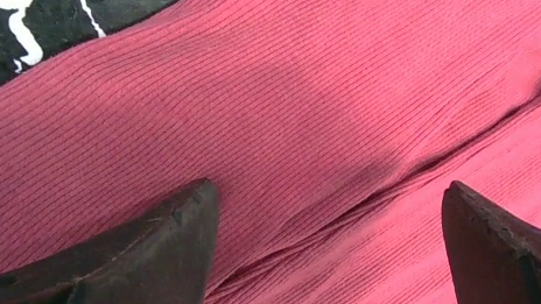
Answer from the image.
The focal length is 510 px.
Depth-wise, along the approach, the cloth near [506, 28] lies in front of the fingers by 5.3 cm.
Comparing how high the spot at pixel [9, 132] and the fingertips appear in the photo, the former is higher.
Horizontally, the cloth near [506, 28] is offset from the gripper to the right.
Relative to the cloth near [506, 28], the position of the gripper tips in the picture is lower.
